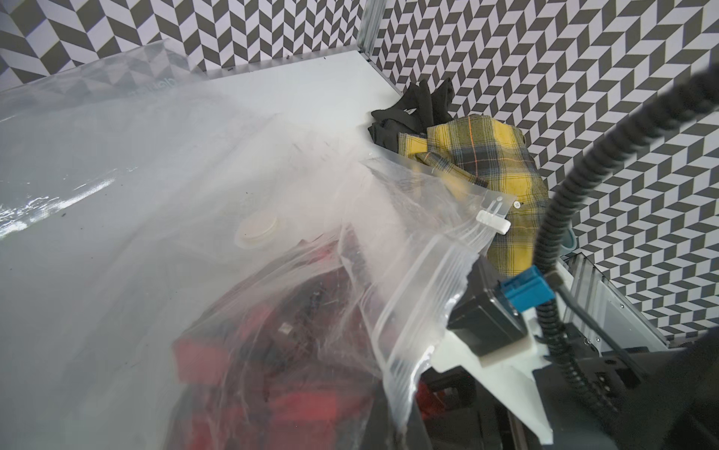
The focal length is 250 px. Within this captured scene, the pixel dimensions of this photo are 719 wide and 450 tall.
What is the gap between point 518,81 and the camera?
494mm

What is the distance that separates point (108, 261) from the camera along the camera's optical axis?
251 millimetres

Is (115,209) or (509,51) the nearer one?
(115,209)

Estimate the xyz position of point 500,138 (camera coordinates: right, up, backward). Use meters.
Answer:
(0.226, 0.149, -0.431)

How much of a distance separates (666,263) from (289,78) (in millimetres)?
818

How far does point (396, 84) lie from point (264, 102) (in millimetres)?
366

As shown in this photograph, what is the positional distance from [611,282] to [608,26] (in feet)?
1.586

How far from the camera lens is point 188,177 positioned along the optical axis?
320mm

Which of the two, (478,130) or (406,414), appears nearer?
(406,414)

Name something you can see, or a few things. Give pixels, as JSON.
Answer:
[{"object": "white valve cap", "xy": [258, 231]}]

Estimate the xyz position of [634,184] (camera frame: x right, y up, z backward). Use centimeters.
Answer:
(50.1, 8.4, -47.3)

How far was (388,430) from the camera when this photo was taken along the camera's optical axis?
6.6 cm

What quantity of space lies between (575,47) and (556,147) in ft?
0.533

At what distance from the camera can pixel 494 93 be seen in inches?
20.82

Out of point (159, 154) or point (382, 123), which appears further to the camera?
point (382, 123)

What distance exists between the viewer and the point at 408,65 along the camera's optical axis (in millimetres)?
605

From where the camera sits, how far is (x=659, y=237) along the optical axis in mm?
491

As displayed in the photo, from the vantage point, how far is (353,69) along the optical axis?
0.561 m
